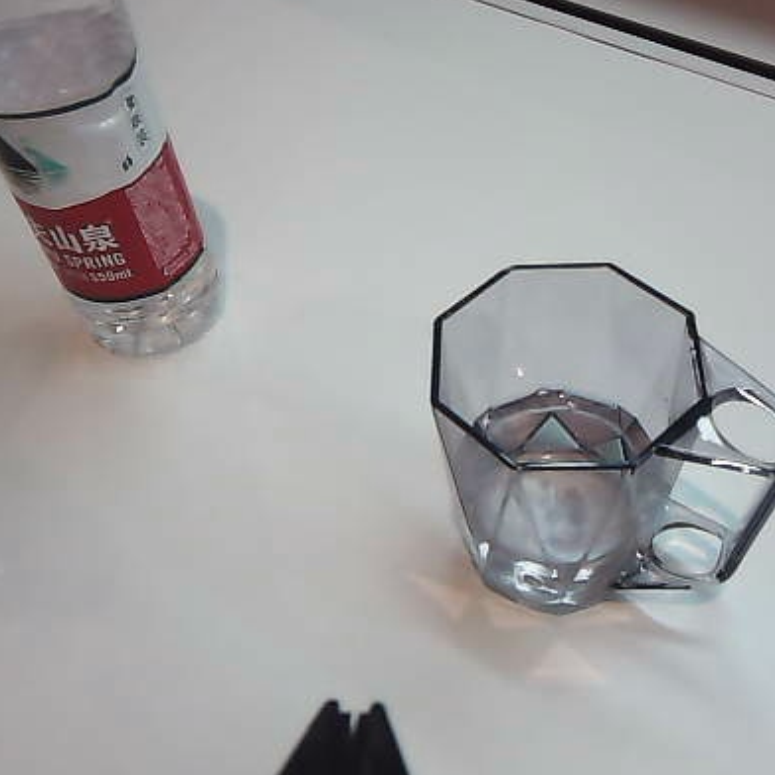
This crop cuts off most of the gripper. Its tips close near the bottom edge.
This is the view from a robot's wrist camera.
**Question:** what is distance of the bottle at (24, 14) to the camera
Roughly is fine.
**Answer:** 283 mm.

**Question:** Relative to where the hand is now, is the mug left or right?
**Answer:** Right.

**Question:** Estimate how much forward motion is left before the fingertips come level with the mug. Roughly is fine.
**Answer:** 215 mm.

**Question:** To aim at the bottle, where should the TCP go, across and up or down? Roughly is fine.
**Answer:** Left 127 mm, up 35 mm.

